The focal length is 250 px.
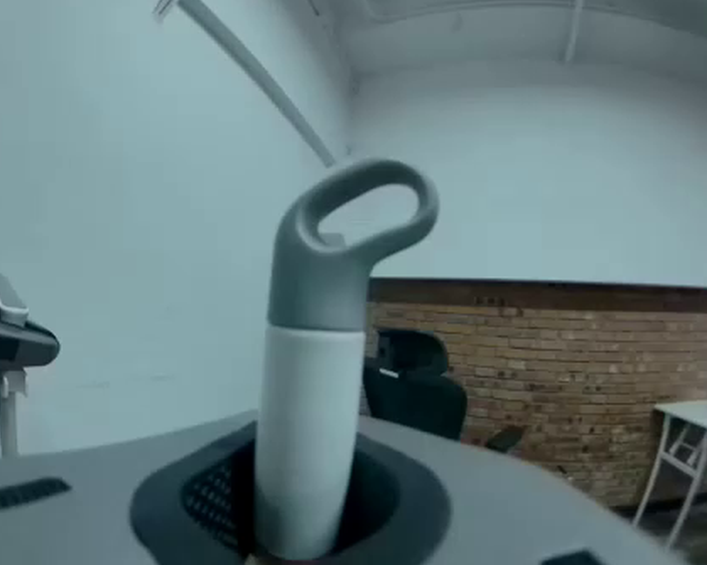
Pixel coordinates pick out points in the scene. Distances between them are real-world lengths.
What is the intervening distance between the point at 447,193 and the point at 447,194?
0.012m

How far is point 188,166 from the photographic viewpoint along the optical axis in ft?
2.059

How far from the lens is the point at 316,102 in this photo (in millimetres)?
1263

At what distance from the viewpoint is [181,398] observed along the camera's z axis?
2.044 ft

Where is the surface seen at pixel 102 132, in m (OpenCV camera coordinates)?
(-0.583, -0.371, 0.369)

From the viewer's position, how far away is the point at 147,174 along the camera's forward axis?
0.505 meters

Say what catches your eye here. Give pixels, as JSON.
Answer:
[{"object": "white broom handle", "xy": [314, 403]}]

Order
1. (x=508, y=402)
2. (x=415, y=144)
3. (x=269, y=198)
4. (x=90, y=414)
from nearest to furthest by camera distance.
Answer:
1. (x=90, y=414)
2. (x=269, y=198)
3. (x=508, y=402)
4. (x=415, y=144)

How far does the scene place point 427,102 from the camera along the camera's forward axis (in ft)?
5.318

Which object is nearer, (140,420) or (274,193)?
(140,420)

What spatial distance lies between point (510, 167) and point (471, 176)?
249 millimetres

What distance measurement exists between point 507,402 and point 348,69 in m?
2.594

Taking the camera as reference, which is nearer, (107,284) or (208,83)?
(107,284)

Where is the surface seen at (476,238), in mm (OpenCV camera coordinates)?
(700, -242, 1407)

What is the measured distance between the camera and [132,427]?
1.511 feet

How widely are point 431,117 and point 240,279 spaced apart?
1657 mm

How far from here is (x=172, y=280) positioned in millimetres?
607

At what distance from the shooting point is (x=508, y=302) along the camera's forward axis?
1444 millimetres
